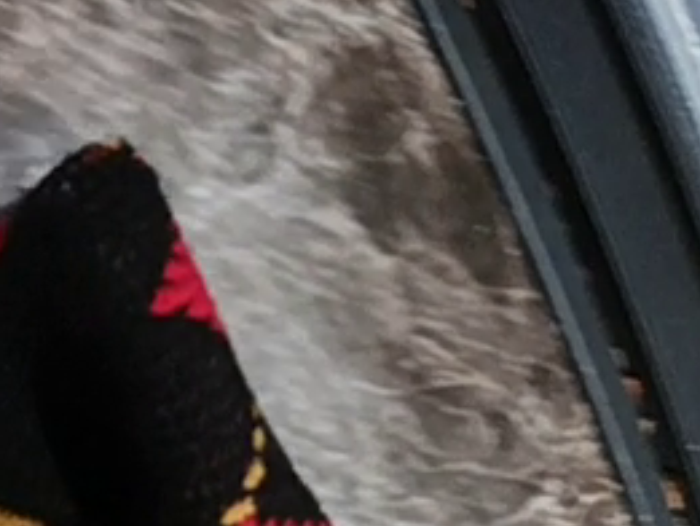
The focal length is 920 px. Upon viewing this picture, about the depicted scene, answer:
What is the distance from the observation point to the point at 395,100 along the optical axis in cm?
12.6

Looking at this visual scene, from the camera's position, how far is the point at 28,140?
9.4 cm

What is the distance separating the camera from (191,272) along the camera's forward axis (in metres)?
0.084

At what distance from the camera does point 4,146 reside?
93 millimetres

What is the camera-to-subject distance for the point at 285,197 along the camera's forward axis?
11.4 cm

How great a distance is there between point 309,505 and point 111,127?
0.047m

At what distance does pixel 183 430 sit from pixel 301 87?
0.173 ft

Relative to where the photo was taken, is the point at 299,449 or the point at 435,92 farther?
the point at 435,92

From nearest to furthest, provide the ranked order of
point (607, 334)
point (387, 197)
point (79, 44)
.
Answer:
point (79, 44)
point (387, 197)
point (607, 334)

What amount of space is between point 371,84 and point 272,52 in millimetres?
16

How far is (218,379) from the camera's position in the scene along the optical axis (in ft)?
0.276

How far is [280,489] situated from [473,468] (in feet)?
0.152

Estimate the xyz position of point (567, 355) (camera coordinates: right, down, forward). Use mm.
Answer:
(34, 15, 141)

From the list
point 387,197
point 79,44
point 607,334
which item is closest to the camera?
point 79,44

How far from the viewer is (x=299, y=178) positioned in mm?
115

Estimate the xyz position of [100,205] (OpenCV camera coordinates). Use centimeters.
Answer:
(-2.3, -0.5, 8.2)

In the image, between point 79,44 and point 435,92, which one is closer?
point 79,44

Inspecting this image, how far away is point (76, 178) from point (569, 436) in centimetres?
8.9

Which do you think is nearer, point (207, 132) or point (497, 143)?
point (207, 132)

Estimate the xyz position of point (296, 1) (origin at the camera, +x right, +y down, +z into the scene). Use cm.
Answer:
(-0.7, -3.5, 11.8)

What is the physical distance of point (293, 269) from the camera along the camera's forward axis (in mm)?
113

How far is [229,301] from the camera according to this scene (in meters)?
0.107
